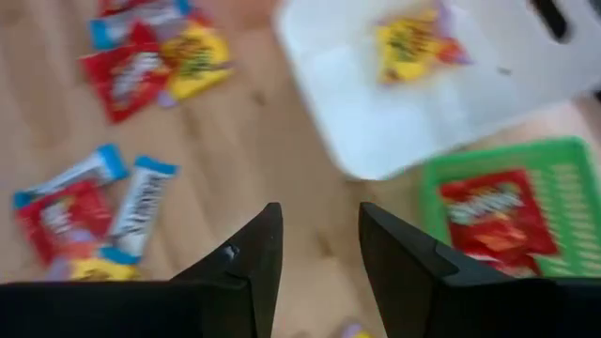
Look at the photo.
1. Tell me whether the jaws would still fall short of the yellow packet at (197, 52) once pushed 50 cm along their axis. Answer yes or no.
No.
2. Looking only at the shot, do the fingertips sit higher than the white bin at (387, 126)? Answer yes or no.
No.
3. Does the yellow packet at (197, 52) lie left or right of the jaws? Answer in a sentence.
Relative to the end effector, the yellow packet at (197, 52) falls on the left.
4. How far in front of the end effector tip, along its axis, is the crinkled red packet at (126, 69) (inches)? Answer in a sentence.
Moving straight along its axis, the tool tip reaches the level of the crinkled red packet at (126, 69) after 7.4 in.
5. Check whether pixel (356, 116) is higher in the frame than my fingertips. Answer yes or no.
Yes.
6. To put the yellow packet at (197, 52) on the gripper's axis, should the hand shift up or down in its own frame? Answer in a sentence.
For pointing at the yellow packet at (197, 52), the required vertical shift in the gripper's own frame is up.
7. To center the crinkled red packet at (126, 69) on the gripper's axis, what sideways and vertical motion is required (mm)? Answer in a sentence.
The sideways and vertical offset from the gripper's axis to the crinkled red packet at (126, 69) is 165 mm to the left and 42 mm up.
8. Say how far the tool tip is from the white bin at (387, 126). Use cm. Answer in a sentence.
Measured at the fingertips, my distance to the white bin at (387, 126) is 18.0 cm.
